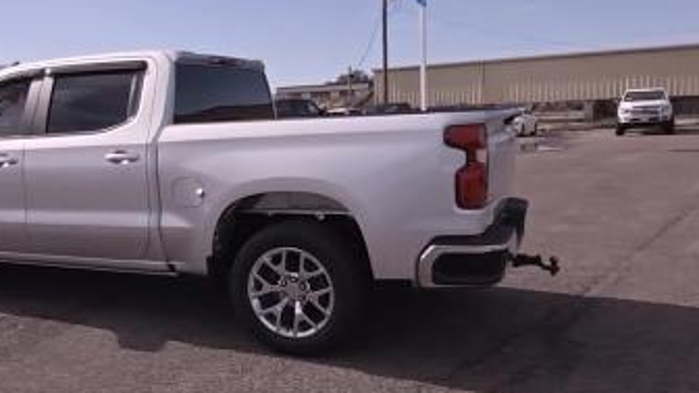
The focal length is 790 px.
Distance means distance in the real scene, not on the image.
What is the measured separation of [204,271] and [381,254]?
48.9 inches

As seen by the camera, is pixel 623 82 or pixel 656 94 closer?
pixel 656 94

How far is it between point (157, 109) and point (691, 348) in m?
3.71

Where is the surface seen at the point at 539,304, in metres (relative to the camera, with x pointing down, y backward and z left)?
(0.82, -6.27, -1.42)

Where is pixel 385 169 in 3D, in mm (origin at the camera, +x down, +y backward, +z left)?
(-151, -4483, -192)

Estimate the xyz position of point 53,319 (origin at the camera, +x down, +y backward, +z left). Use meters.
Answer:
(0.91, -5.62, 2.20)

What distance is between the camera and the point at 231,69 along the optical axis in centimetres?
606

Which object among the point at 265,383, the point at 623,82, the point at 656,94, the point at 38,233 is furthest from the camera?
the point at 623,82

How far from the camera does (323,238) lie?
4.71 m

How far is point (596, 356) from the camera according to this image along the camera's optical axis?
16.5 ft

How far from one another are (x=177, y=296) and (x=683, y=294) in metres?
4.01

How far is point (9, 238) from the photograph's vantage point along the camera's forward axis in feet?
18.6

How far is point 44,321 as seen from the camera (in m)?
5.55

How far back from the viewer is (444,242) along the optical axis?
176 inches

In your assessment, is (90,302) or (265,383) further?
(90,302)

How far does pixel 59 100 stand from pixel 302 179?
2130mm

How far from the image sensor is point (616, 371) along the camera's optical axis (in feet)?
15.7

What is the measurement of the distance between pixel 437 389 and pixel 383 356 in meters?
0.57

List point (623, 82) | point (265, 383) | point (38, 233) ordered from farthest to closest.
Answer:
1. point (623, 82)
2. point (38, 233)
3. point (265, 383)

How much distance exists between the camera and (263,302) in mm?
4931

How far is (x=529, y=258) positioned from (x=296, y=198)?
1669 mm

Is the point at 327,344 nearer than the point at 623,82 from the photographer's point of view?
Yes

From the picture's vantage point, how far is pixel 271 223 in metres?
5.05
